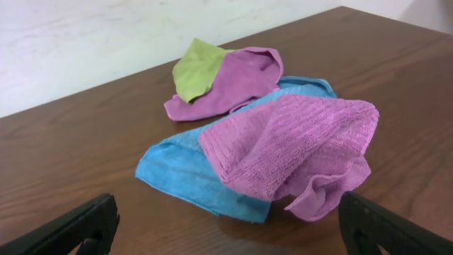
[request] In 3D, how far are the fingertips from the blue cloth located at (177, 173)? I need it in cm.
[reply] I estimate 21.7 cm.
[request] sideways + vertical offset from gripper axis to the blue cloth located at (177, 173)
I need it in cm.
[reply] Go 6.3 cm left and 11.1 cm down.
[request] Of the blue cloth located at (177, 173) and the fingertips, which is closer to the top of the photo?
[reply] The blue cloth located at (177, 173) is closer to the top edge than the fingertips.
